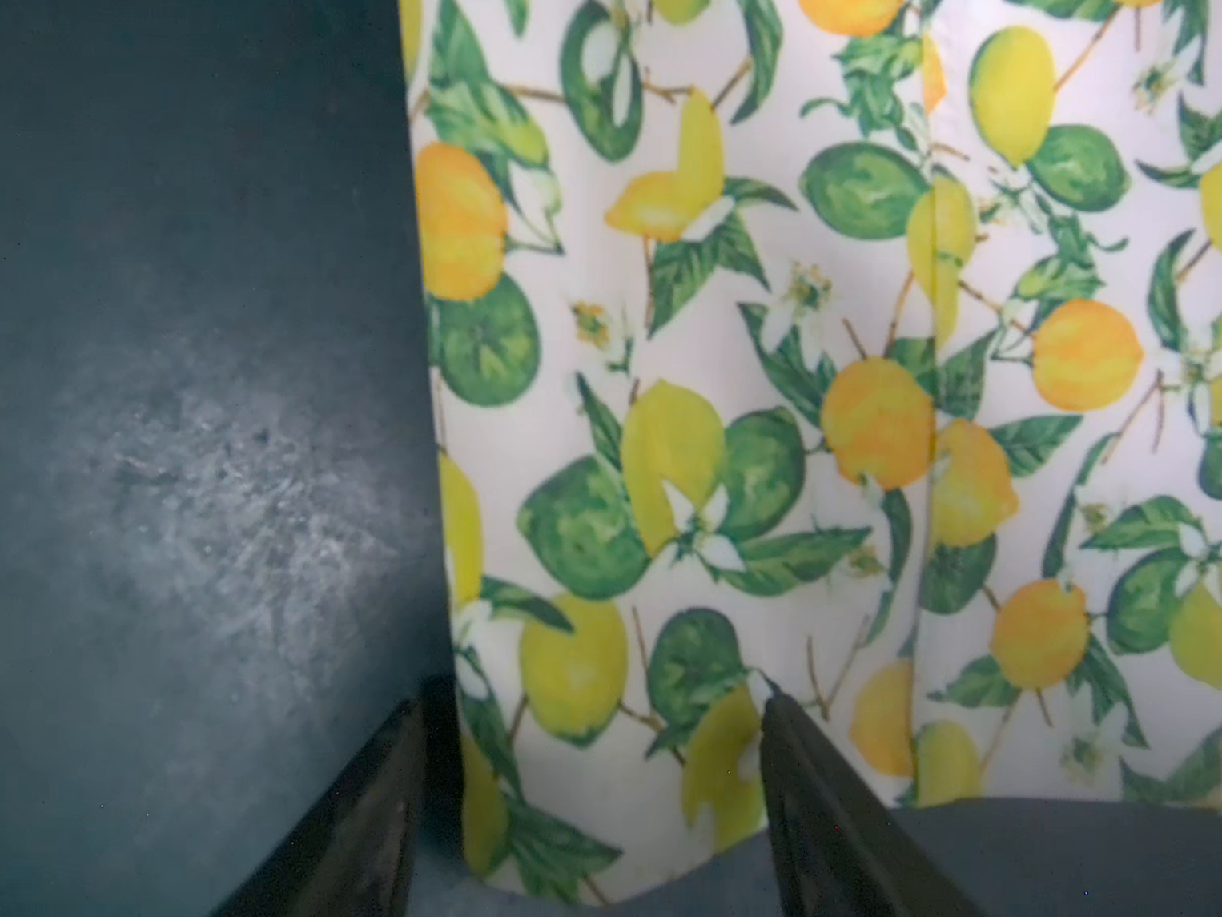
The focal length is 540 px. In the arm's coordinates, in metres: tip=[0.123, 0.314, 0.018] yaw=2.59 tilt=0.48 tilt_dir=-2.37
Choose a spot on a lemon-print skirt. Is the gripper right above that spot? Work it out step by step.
Lemon-print skirt: pixel (884, 374)
Going straight down, the gripper lands at: (578, 725)
Gap right in the picture: about 0.061 m
Gap up in the picture: about 0.060 m
Picture right, in the arm's axes = (cos(yaw), sin(yaw)) = (cos(2.59), sin(2.59)) = (-0.852, 0.524)
Picture up, in the arm's axes = (-sin(yaw), cos(yaw)) = (-0.524, -0.852)
Move = gap right * picture right + gap up * picture up = 0.061 * (-0.852, 0.524) + 0.060 * (-0.524, -0.852) = (-0.083, -0.019) m
Goal = tip + move = (0.123, 0.314) + (-0.083, -0.019) = (0.040, 0.295) m
Distance to move = sqrt((-0.083)^2 + (-0.019)^2) = 0.085 m
Lined up (within 0.02 m)? 0.085 >= 0.02, so no
